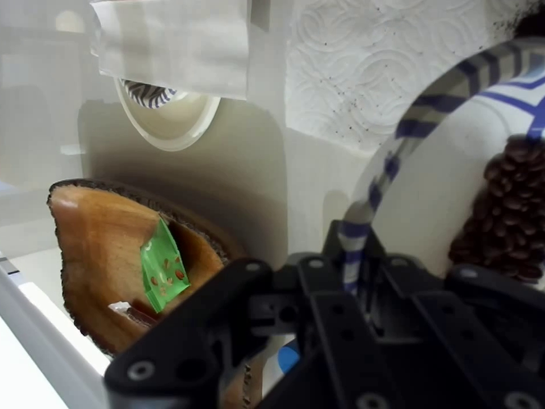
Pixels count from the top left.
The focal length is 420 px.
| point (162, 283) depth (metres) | 0.49 |
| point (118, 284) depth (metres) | 0.63 |
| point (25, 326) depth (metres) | 1.04 |
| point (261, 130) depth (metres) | 0.39 |
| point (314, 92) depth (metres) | 0.34 |
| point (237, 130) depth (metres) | 0.41 |
